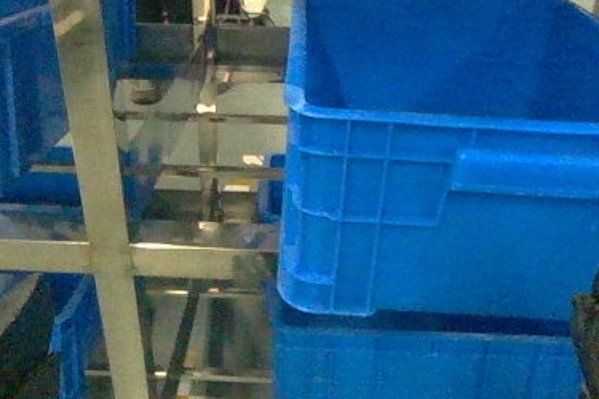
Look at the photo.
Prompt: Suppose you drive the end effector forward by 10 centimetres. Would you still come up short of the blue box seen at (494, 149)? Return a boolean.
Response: true

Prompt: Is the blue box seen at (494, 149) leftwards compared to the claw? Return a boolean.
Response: false

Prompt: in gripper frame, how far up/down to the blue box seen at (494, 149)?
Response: down: 14.6 centimetres

